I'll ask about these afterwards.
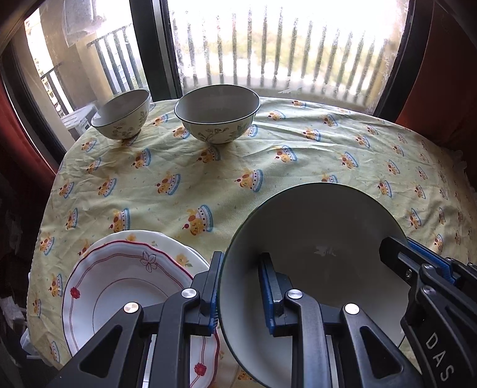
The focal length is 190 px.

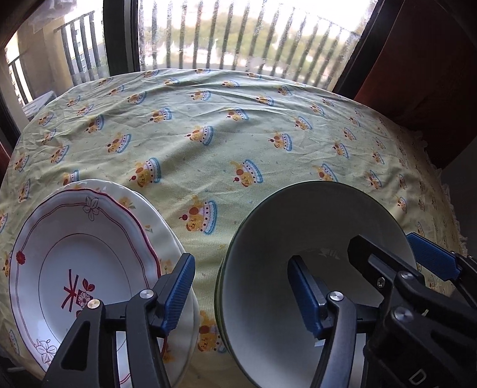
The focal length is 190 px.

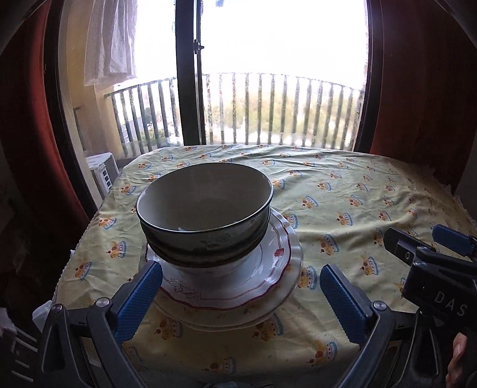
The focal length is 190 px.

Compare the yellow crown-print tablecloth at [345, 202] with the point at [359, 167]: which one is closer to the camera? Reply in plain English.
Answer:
The yellow crown-print tablecloth at [345, 202] is in front.
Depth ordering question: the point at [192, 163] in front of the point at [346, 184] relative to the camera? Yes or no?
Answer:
no
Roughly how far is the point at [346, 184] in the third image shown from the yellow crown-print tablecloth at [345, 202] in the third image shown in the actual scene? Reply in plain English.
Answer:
My estimate is 8.3cm.
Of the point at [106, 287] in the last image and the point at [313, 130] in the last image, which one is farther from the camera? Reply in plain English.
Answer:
I'd go with the point at [313, 130] in the last image.
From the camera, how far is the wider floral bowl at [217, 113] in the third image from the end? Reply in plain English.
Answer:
29.9cm, roughly.
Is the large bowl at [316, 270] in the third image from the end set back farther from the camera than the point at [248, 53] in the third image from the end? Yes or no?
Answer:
no
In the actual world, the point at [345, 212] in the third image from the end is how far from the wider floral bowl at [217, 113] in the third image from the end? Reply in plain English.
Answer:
Somewhere around 25.9cm.
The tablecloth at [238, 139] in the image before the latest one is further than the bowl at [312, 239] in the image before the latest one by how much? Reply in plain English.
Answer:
Estimated 13.3cm.
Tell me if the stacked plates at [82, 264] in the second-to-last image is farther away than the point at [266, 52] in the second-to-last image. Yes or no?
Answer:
no
